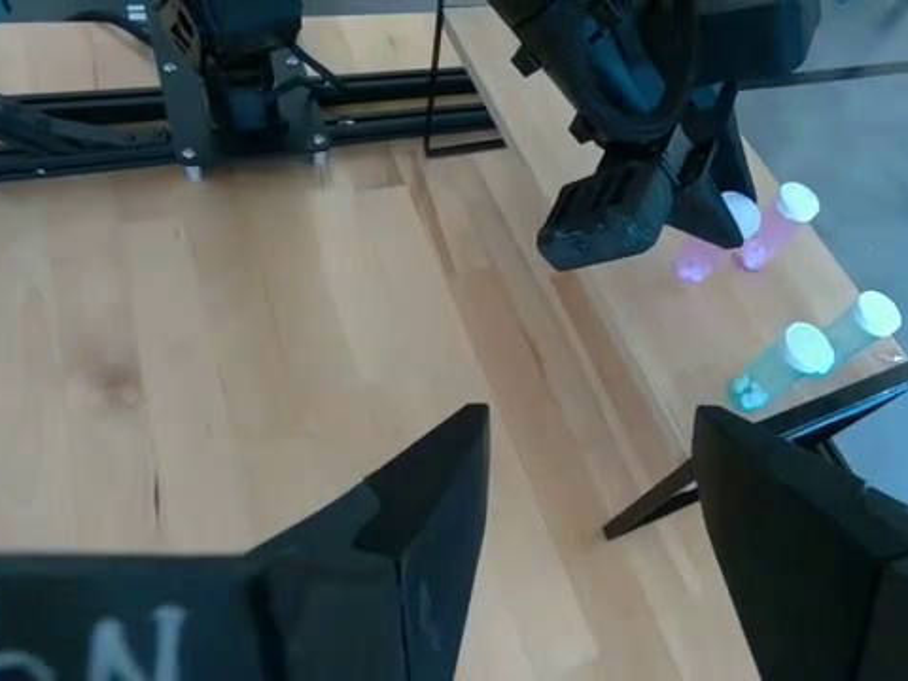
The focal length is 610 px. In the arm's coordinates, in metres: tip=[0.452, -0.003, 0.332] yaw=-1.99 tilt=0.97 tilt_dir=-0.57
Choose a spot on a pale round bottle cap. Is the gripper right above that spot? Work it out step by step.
Pale round bottle cap: pixel (806, 343)
Where the gripper would land: (439, 656)
Offset right in the image ≈ 0.166 m
Offset up in the image ≈ 0.130 m
Image right, in the arm's axes = (cos(yaw), sin(yaw)) = (cos(-1.99), sin(-1.99)) = (-0.407, -0.913)
Image up, in the arm's axes = (-sin(yaw), cos(yaw)) = (0.913, -0.407)
Move = offset right * image right + offset up * image up = 0.166 * (-0.407, -0.913) + 0.130 * (0.913, -0.407) = (0.051, -0.204) m
Target = tip + move = (0.452, -0.003) + (0.051, -0.204) = (0.503, -0.207) m
Distance to move = sqrt(0.051^2 + (-0.204)^2) = 0.210 m
Lined up (within 0.02 m)? 0.210 >= 0.02, so no
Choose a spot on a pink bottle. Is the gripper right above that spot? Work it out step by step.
Pink bottle: pixel (799, 205)
Where the gripper would land: (439, 656)
Offset right in the image ≈ 0.187 m
Offset up in the image ≈ 0.232 m
Image right, in the arm's axes = (cos(yaw), sin(yaw)) = (cos(-1.99), sin(-1.99)) = (-0.407, -0.913)
Image up, in the arm's axes = (-sin(yaw), cos(yaw)) = (0.913, -0.407)
Move = offset right * image right + offset up * image up = 0.187 * (-0.407, -0.913) + 0.232 * (0.913, -0.407) = (0.136, -0.265) m
Target = tip + move = (0.452, -0.003) + (0.136, -0.265) = (0.588, -0.268) m
Distance to move = sqrt(0.136^2 + (-0.265)^2) = 0.298 m
Lined up (within 0.02 m)? 0.298 >= 0.02, so no
